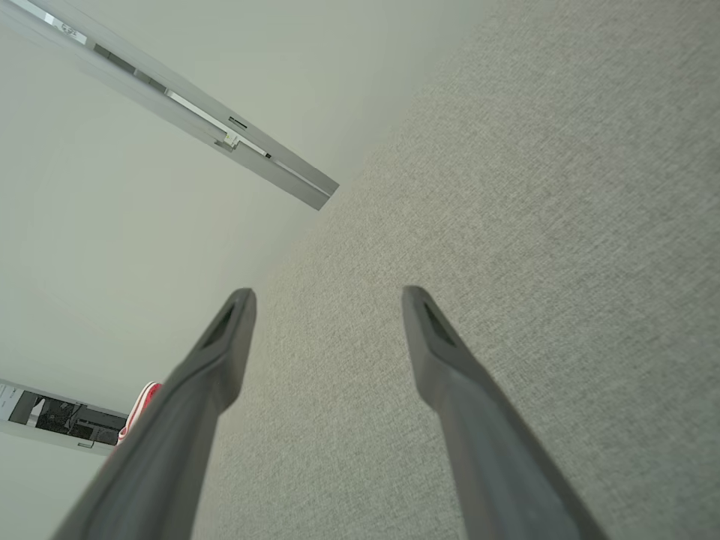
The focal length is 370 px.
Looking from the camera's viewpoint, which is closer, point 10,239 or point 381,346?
point 381,346

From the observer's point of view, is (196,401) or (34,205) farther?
(34,205)

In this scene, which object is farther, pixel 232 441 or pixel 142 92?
pixel 142 92

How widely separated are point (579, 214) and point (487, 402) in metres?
0.149

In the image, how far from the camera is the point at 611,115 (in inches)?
7.73

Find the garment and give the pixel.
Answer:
[144, 400]

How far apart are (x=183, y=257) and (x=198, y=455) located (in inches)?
33.27

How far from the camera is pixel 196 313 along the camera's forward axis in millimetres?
927

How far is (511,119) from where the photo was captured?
25.2 cm

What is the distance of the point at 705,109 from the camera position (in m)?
0.164

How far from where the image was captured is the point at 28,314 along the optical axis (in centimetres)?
83.6

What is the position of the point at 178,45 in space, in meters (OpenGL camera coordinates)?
(-0.301, 0.375, -0.573)

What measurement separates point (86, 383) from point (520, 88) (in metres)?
1.294

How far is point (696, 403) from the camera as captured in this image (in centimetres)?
13.1

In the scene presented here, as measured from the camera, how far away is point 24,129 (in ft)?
1.948

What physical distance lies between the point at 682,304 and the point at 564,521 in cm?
12.8

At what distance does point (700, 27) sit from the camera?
17.9 cm

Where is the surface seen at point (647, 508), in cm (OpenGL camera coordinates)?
(9.5, -7.9, -12.9)
